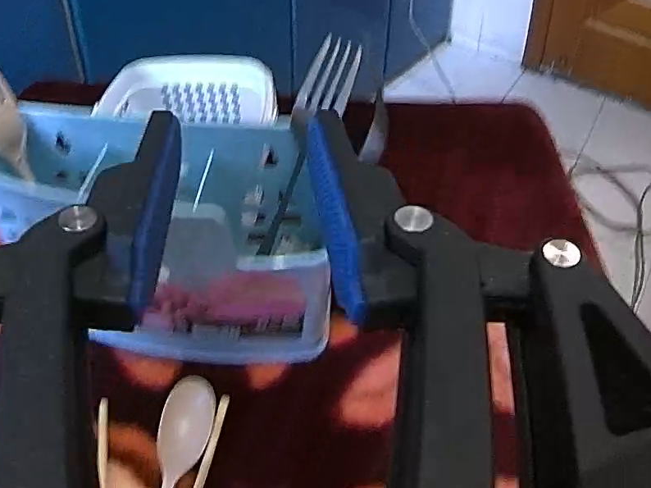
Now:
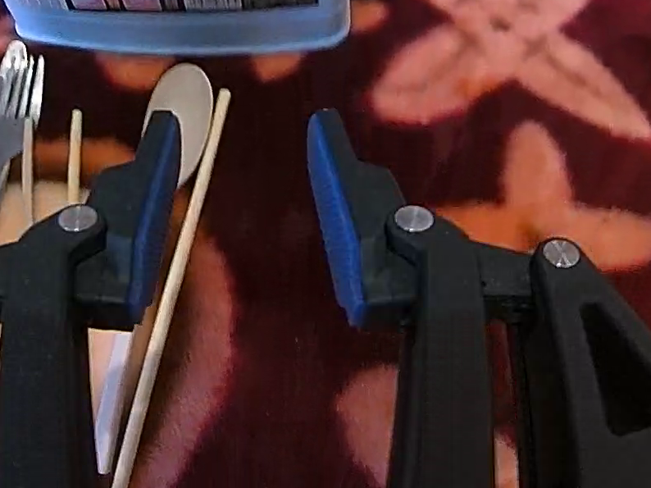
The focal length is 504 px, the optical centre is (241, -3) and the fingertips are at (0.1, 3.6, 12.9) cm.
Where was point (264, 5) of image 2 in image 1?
[258, 333]
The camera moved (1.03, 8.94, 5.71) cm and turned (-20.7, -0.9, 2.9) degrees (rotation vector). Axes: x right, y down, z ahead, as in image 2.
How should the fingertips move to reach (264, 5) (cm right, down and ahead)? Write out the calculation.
In image 1: (258, 333)
Lens distortion: too large to triangulate
Depth by eye: about 22.8 cm
Right of the camera = (x - centre x) * depth / focal length = (264 - 241) * 22.8 / 504 = 1.0 cm
Down from the camera = (y - centre y) * depth / focal length = (5 - (-3)) * 22.8 / 504 = 0.4 cm
Offset = (right, down, depth) - fingertips = (1.0, 0.4, 22.8) - (0.1, 3.6, 12.9) = (0.9, -3.2, 9.9) cm
Would closing now pinch that exact spot? no
